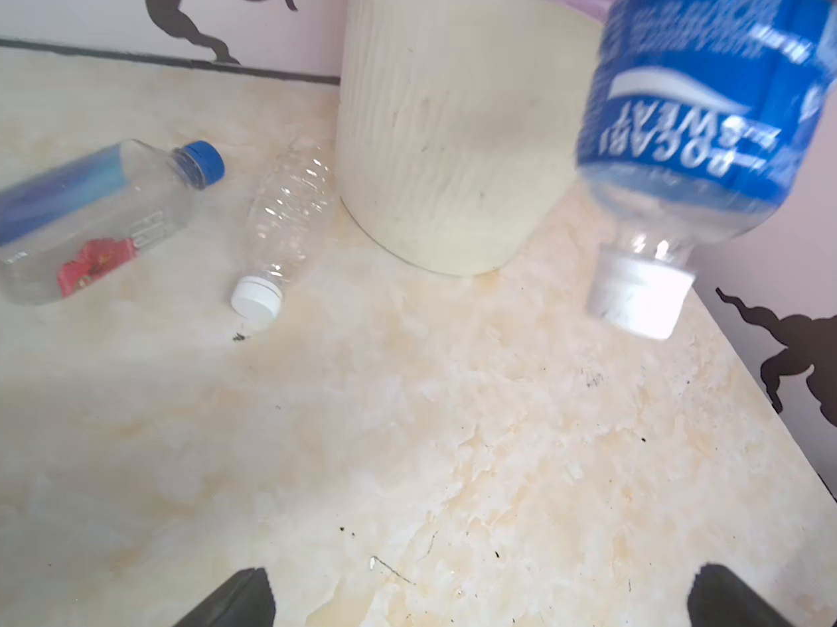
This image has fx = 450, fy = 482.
To bring the jaws onto the bin at <441, 134> vertically in the wrist view, the gripper should travel 70 millimeters up.
The estimated depth of the bin at <441, 134> from the camera is 322 millimeters.
The side offset from the fingertips to the bin at <441, 134> works out to 24 millimeters left.
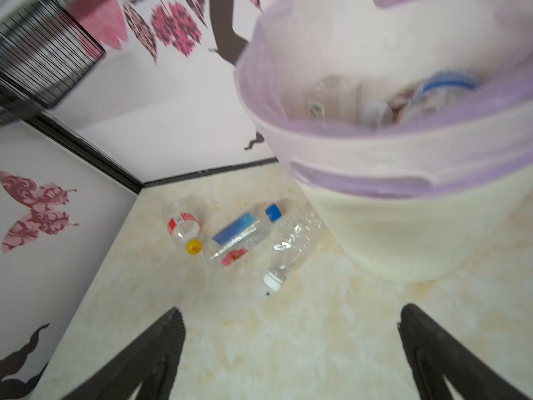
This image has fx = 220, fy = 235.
To bring the jaws onto the lilac bag at <413, 173> vertically in the wrist view, the gripper should travel 44 millimeters up.
The estimated depth of the lilac bag at <413, 173> from the camera is 115 millimeters.
The side offset from the fingertips to the lilac bag at <413, 173> works out to 62 millimeters right.
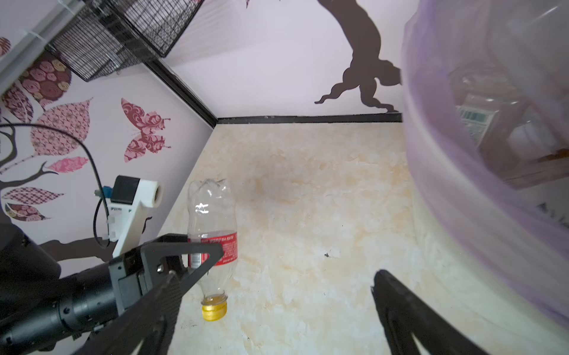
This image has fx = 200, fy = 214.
To bring the jaws onto the yellow cap vertically in the wrist view, the gripper should travel 122 millimeters down.
The estimated depth of the yellow cap from the camera is 205 millimeters.
The side offset from the fingertips to the yellow cap works out to 65 millimeters left.
